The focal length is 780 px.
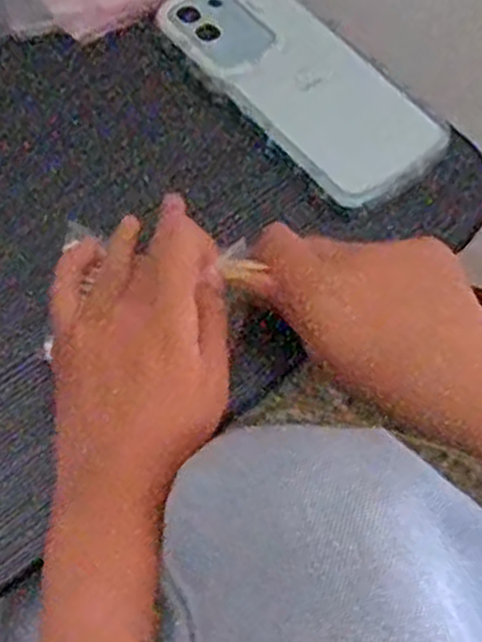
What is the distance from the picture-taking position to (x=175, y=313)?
0.327 metres

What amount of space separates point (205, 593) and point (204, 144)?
0.258 m

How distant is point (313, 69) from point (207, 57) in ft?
0.188

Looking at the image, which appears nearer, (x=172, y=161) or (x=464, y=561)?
(x=464, y=561)

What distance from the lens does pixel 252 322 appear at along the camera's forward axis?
36.3 centimetres

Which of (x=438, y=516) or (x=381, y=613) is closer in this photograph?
(x=381, y=613)

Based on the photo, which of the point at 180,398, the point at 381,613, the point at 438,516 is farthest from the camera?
the point at 180,398

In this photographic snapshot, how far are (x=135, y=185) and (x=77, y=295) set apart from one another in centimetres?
10.1

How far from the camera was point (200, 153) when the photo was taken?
1.468 ft

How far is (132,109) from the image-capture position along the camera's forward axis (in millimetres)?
459

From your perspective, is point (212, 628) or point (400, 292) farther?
point (400, 292)

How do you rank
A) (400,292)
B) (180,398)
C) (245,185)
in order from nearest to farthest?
1. (180,398)
2. (400,292)
3. (245,185)

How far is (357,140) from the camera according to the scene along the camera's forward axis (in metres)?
0.439

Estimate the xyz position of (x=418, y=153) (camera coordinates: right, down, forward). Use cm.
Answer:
(8.8, -8.1, 43.9)

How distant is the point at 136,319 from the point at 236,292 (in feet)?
0.179

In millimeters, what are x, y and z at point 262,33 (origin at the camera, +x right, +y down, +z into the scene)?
(9, -151, 469)

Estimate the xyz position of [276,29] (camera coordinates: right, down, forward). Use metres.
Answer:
(0.016, -0.154, 0.473)

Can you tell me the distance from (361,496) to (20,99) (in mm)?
311

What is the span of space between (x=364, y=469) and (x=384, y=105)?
0.235m

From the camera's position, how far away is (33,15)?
47.1cm

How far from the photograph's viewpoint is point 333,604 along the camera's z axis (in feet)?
0.831

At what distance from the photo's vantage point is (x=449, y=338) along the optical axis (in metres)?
0.352

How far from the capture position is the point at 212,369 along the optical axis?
0.329m
